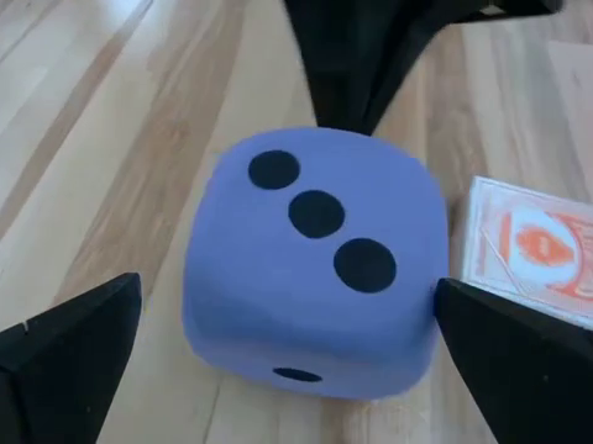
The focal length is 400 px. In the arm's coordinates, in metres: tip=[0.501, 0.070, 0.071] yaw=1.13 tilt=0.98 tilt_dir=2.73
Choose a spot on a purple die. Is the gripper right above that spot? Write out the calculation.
Purple die: pixel (316, 254)
Going straight down, the gripper lands at: (290, 294)
Offset right in the image ≈ 0.009 m
Offset up in the image ≈ 0.012 m
Image right, in the arm's axes = (cos(yaw), sin(yaw)) = (cos(1.13), sin(1.13)) = (0.427, 0.904)
Image up, in the arm's axes = (-sin(yaw), cos(yaw)) = (-0.904, 0.427)
Move = offset right * image right + offset up * image up = 0.009 * (0.427, 0.904) + 0.012 * (-0.904, 0.427) = (-0.007, 0.013) m
New position = tip + move = (0.501, 0.070) + (-0.007, 0.013) = (0.494, 0.083) m
Length of the move = sqrt((-0.007)^2 + 0.013^2) = 0.015 m
Lined up (within 0.02 m)? 0.015 < 0.02, so yes
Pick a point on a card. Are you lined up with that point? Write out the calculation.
Card: pixel (550, 252)
Going straight down, the gripper lands at: (290, 294)
Offset right in the image ≈ 0.124 m
Offset up in the image ≈ 0.047 m
Image right, in the arm's axes = (cos(yaw), sin(yaw)) = (cos(1.13), sin(1.13)) = (0.427, 0.904)
Image up, in the arm's axes = (-sin(yaw), cos(yaw)) = (-0.904, 0.427)
Move = offset right * image right + offset up * image up = 0.124 * (0.427, 0.904) + 0.047 * (-0.904, 0.427) = (0.010, 0.132) m
New position = tip + move = (0.501, 0.070) + (0.010, 0.132) = (0.511, 0.202) m
Length of the move = sqrt(0.010^2 + 0.132^2) = 0.132 m
Lined up (within 0.02 m)? 0.132 >= 0.02, so no
